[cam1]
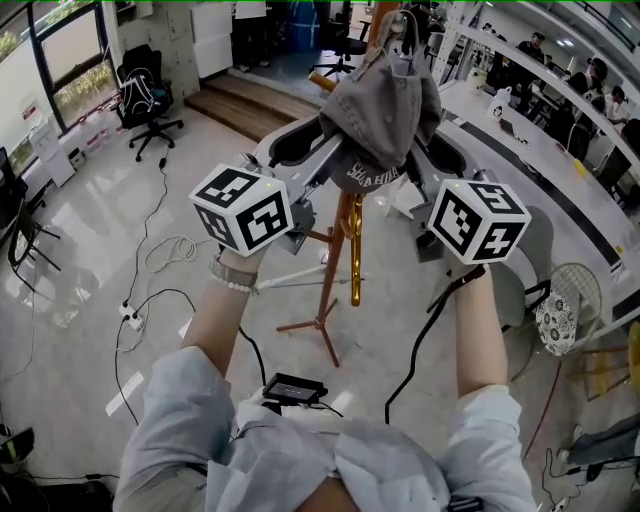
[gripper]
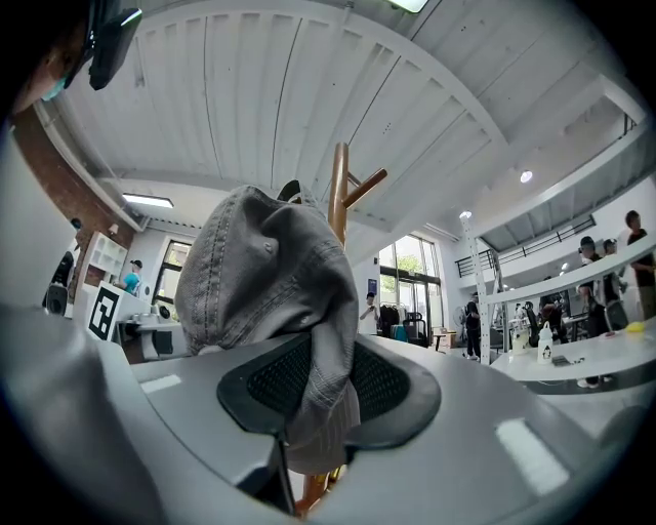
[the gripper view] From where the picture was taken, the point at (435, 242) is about 5.8 meters away.
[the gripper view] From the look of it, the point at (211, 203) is 2.3 meters from the camera.
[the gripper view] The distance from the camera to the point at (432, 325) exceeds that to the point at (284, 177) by 3.1 meters.
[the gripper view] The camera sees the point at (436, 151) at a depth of 1.2 meters.
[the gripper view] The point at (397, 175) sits 1.6 meters from the camera.
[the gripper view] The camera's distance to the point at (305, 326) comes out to 0.1 meters.
